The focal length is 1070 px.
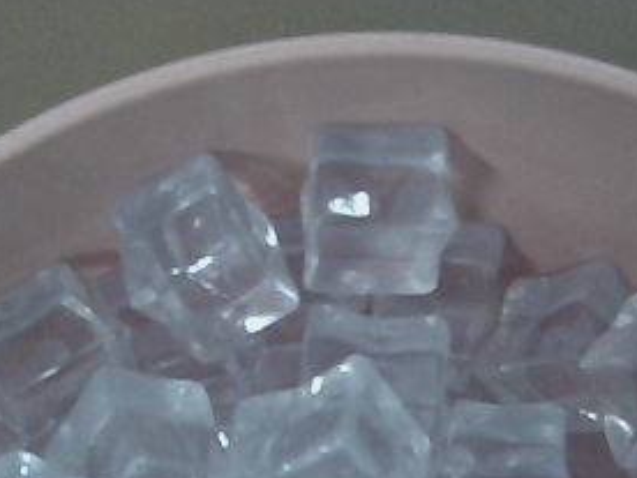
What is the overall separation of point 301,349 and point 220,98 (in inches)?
1.85

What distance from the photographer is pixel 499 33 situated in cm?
25.4

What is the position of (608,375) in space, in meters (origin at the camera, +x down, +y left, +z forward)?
(0.024, -0.052, 0.191)

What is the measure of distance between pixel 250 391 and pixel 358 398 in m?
0.02

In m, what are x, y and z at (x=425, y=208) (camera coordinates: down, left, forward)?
(-0.005, -0.018, 0.178)

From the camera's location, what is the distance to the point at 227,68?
15.0cm

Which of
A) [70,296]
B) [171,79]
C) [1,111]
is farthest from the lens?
[1,111]

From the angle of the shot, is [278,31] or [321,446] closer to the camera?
[321,446]

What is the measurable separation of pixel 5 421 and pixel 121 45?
0.11m

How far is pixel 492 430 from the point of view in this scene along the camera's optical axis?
0.612ft

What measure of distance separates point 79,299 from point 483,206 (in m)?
0.07

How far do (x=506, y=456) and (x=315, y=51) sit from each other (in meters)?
0.08

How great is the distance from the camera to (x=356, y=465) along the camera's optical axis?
0.16 m

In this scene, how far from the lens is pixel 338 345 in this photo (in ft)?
0.59

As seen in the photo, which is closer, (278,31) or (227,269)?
(227,269)

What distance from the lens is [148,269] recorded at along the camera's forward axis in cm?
17.1

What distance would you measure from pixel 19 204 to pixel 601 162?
89mm

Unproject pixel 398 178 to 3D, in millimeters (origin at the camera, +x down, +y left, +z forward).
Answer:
(-10, -13, 176)

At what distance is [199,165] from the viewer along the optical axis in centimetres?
16.8

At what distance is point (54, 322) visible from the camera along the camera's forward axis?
170 millimetres

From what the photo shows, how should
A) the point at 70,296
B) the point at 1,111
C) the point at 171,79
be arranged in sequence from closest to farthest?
the point at 171,79 → the point at 70,296 → the point at 1,111

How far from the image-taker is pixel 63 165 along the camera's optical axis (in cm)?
15.3
